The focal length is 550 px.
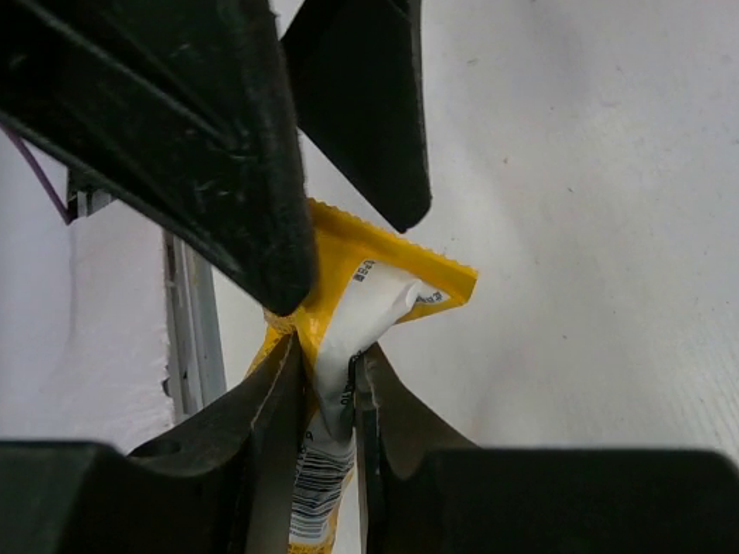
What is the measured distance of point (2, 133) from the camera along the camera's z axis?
0.58 metres

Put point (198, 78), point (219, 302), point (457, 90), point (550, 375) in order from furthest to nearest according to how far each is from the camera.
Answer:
1. point (219, 302)
2. point (457, 90)
3. point (550, 375)
4. point (198, 78)

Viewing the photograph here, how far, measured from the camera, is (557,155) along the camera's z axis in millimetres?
277

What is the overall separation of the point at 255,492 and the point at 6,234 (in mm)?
569

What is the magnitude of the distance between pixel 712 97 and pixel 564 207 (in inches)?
3.07

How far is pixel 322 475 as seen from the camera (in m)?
0.13

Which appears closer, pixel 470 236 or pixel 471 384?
pixel 471 384

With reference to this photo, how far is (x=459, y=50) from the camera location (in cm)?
32.2

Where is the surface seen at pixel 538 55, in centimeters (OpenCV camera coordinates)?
(8.9, -11.8, 29.7)

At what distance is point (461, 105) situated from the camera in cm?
31.1

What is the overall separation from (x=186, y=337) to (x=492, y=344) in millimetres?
212

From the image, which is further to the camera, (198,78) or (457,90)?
(457,90)

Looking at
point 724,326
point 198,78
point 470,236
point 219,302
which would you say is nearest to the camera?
point 198,78

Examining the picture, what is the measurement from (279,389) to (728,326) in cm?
20.2

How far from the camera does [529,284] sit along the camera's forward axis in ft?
0.87

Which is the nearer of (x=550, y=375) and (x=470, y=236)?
(x=550, y=375)

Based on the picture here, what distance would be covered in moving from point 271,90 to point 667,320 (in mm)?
203

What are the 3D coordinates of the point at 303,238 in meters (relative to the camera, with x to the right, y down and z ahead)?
(-0.013, -0.008, 0.111)

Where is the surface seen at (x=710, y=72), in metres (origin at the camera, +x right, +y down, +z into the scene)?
(0.154, -0.093, 0.253)

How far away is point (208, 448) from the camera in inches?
2.86

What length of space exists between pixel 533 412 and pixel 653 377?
5.2 centimetres

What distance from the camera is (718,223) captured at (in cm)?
23.5

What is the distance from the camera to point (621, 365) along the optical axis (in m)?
0.24
